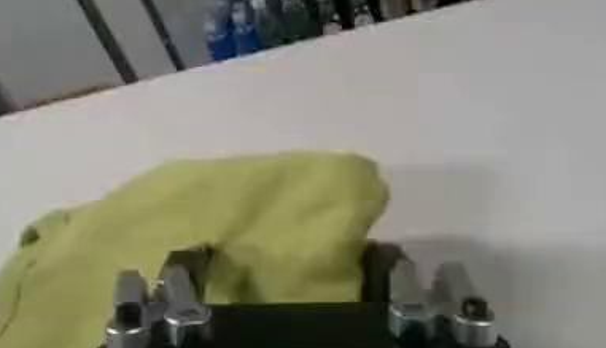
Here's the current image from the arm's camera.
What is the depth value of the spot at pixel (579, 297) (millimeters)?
~215mm.
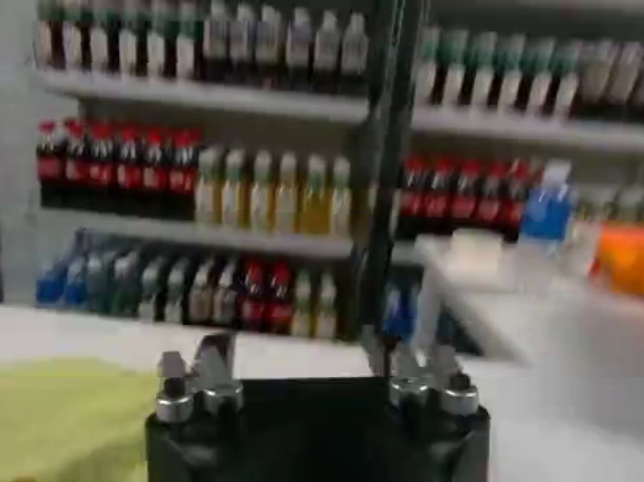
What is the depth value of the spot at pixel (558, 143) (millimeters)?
~1421mm.
